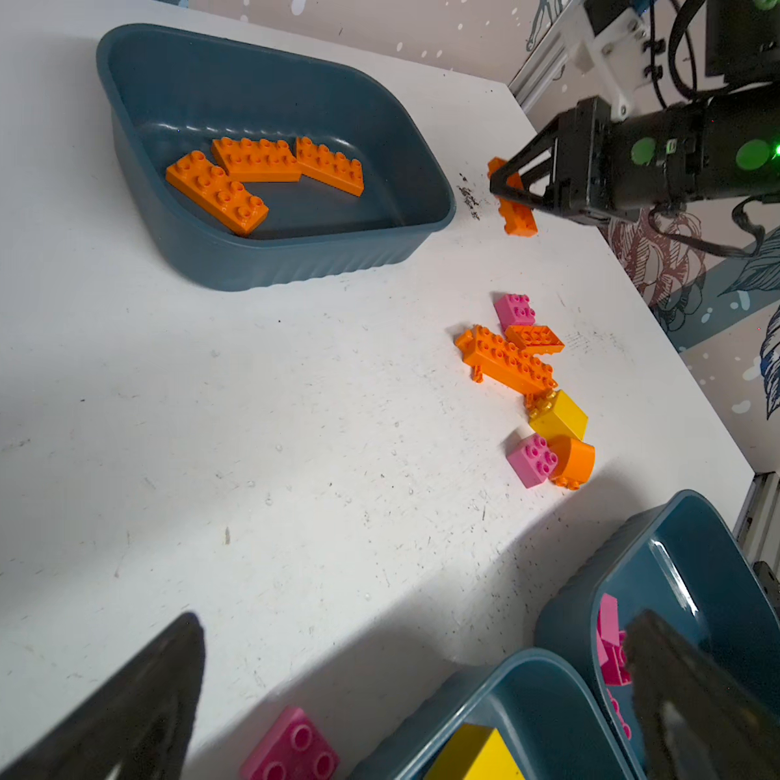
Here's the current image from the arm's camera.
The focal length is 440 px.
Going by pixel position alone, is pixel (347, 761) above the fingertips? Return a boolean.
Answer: False
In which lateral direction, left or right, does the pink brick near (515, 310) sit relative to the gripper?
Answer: Right
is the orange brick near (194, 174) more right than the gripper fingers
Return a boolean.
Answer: False
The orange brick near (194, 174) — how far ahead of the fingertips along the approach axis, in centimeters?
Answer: 28.2 centimeters
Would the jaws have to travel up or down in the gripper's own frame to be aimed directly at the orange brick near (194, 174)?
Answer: Up
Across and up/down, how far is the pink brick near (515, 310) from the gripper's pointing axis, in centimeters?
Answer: 10.7 centimeters to the right, 5.3 centimeters down
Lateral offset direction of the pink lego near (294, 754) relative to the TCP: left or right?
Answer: Left
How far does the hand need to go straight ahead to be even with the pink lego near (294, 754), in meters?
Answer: 0.048 meters
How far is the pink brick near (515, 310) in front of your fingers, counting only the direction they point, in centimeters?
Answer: 36.6 centimeters
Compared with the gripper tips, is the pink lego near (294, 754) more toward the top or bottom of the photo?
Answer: Bottom
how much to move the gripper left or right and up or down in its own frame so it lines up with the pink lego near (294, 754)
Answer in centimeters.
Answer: 5.5 centimeters to the left, 14.8 centimeters down
